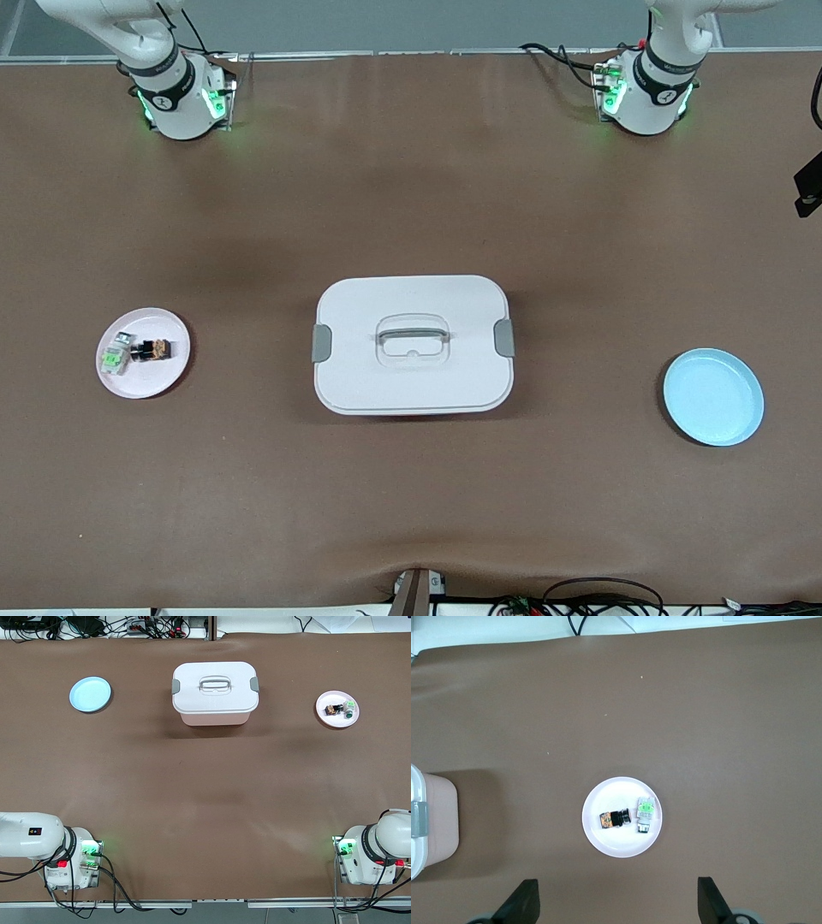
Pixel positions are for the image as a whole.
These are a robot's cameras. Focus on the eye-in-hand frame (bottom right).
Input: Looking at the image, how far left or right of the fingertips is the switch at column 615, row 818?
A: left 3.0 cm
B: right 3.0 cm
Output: A
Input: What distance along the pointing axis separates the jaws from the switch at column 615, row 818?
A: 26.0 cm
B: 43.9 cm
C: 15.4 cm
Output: B
